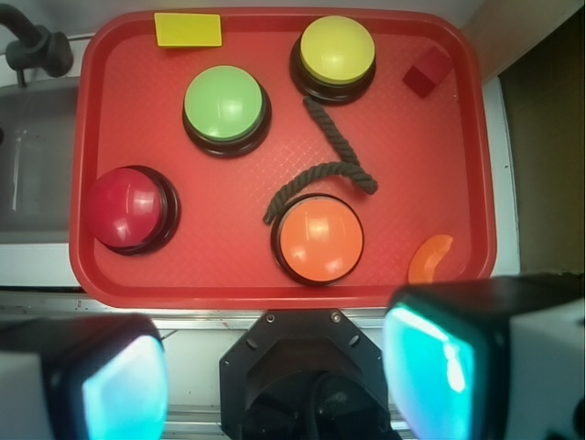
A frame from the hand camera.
Operator: depth of the spot at (x=147, y=288)
A. 13 cm B. 29 cm
Robot: B
Operator: What depth would a depth sensor at the camera report for the orange button at (x=318, y=237)?
A. 46 cm B. 26 cm
Robot: B
Operator: i need the depth for the yellow button at (x=337, y=51)
A. 27 cm B. 16 cm
Robot: A
Operator: What is the distance between the camera and the spot at (x=237, y=44)?
A. 31 cm B. 56 cm
Robot: A
Operator: Under 12 cm from the camera, the spot at (x=349, y=82)?
A. No B. Yes
Robot: A
Operator: What is the distance between the camera and the spot at (x=238, y=14)?
A. 30 cm B. 132 cm C. 14 cm D. 63 cm
Robot: A
Operator: Work out how far the spot at (x=38, y=266) is from the camera's viewpoint.
A. 29 cm B. 41 cm C. 20 cm
Robot: A
Operator: Give me the depth of the spot at (x=48, y=124).
A. 30 cm B. 51 cm
Robot: A
